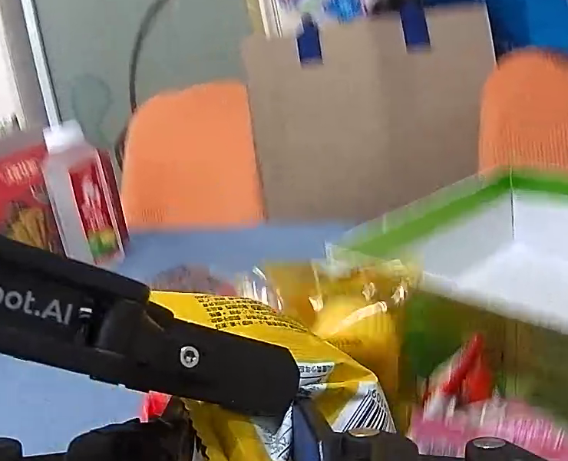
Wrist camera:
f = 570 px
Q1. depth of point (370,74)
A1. Looks like 86 centimetres.

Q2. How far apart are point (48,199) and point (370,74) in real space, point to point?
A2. Looks like 53 centimetres.

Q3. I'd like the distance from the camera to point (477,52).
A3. Depth: 80 centimetres.

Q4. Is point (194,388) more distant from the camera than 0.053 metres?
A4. yes

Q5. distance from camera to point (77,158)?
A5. About 55 centimetres.

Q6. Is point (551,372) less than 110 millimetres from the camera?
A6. no

